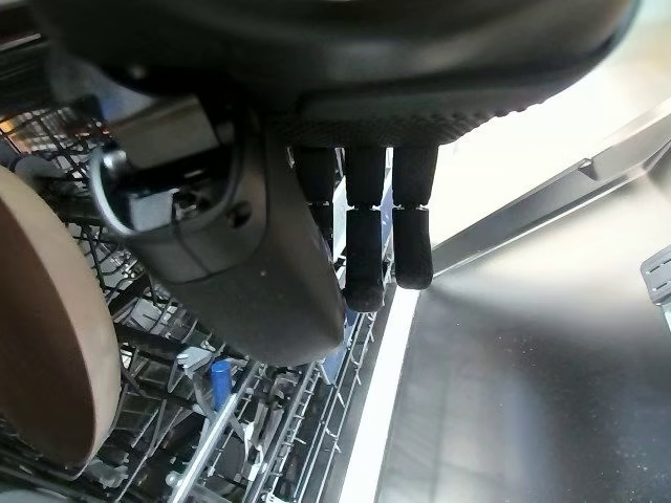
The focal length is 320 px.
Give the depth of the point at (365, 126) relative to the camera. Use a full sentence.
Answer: The point at (365, 126) is at a depth of 6.8 cm.
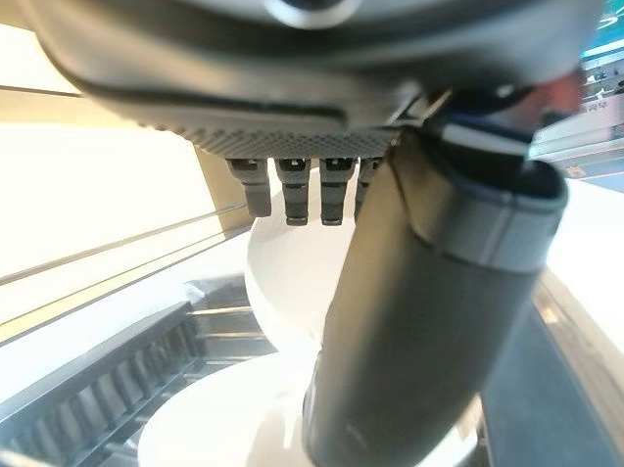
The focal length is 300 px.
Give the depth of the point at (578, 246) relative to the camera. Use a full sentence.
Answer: The point at (578, 246) is at a depth of 19.9 cm.
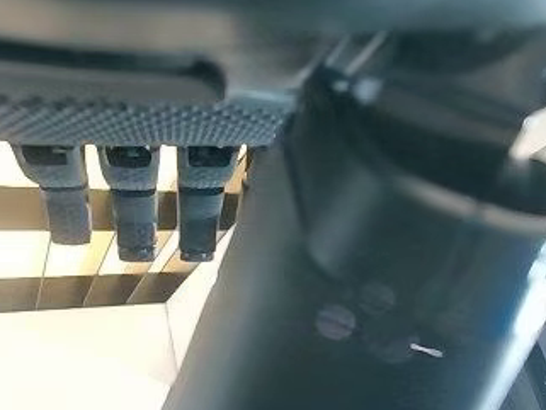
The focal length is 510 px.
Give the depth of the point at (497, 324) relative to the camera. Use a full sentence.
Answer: The point at (497, 324) is at a depth of 6.0 cm.
